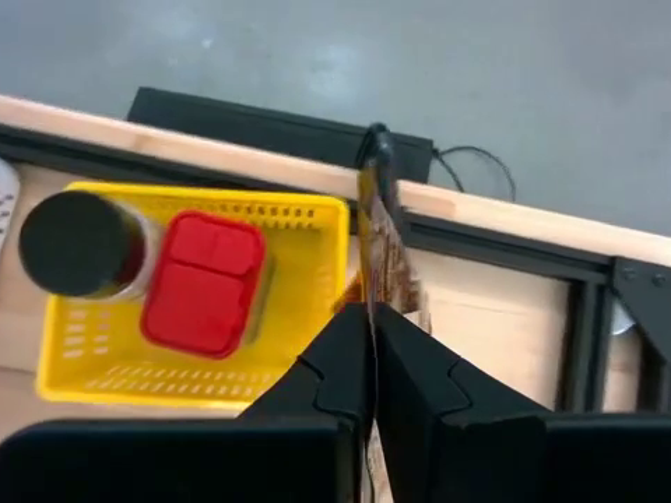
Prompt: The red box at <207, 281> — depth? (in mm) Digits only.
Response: 210

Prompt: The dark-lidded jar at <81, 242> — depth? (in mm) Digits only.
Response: 179

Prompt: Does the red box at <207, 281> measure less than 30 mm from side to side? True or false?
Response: False.

